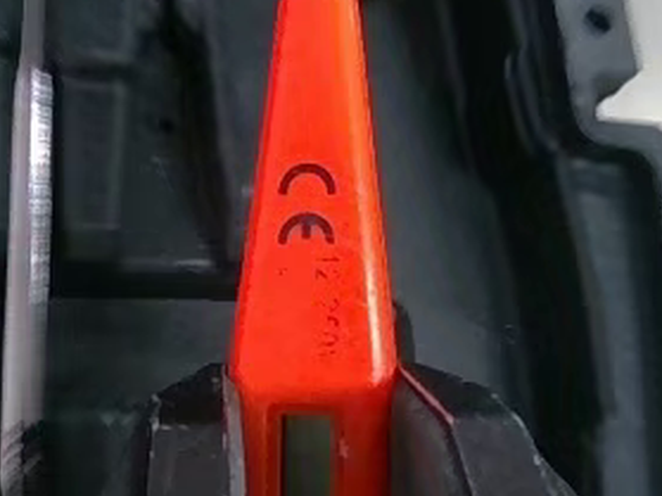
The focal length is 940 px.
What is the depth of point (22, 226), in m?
0.132
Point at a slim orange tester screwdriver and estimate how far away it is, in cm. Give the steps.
Pixel: (312, 319)
Edges: (229, 390), (390, 395)
Apparent span = √((390 − 229)² + (395 − 390)²) = 161 px
Actual span ≈ 1.6 cm
Distance from the camera = focal length × actual span / apparent span = 940 × 1.6 / 161 = 9.3 cm
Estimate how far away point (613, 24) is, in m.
0.151
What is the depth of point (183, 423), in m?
0.085
